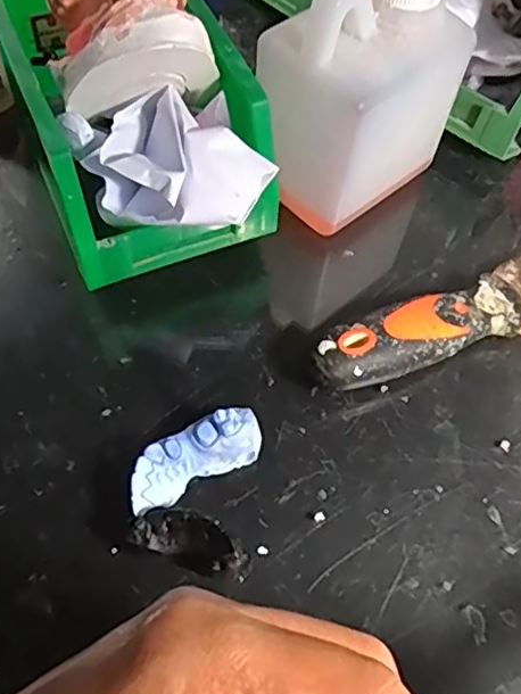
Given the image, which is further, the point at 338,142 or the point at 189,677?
the point at 338,142

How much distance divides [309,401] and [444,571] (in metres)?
0.091

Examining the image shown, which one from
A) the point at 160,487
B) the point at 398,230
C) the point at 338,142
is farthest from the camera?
the point at 398,230

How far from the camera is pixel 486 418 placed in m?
0.317

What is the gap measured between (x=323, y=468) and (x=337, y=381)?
3.9 cm

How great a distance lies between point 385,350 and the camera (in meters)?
0.301

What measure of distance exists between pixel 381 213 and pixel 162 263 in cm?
13.6

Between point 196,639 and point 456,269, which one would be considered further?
point 456,269

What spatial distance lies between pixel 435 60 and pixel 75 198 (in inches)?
6.98

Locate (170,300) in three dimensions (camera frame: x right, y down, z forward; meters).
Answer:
(-0.048, -0.025, 0.349)

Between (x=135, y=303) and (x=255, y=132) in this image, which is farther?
(x=135, y=303)

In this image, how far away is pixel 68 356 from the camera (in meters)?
0.318

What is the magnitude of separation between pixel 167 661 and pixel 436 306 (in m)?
0.216

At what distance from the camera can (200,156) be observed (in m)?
0.290

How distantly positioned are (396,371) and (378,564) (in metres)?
0.083

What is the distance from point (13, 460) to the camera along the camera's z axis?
11.46 inches

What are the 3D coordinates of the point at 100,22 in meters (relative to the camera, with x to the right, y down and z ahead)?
(-0.068, -0.139, 0.273)

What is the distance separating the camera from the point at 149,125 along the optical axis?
31.4cm

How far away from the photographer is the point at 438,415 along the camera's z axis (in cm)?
31.6

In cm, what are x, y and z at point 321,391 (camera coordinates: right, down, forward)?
(2.9, 2.1, 31.9)

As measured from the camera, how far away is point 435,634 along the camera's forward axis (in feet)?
0.878

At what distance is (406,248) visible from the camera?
18.39 inches

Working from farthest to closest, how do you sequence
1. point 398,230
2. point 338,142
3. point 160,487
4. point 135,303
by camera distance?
point 398,230 → point 135,303 → point 338,142 → point 160,487
